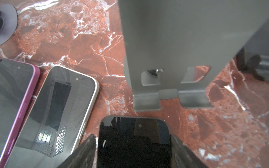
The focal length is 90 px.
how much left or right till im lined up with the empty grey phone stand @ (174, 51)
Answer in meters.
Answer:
0.023m right
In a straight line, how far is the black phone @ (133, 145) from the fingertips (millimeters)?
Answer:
7mm
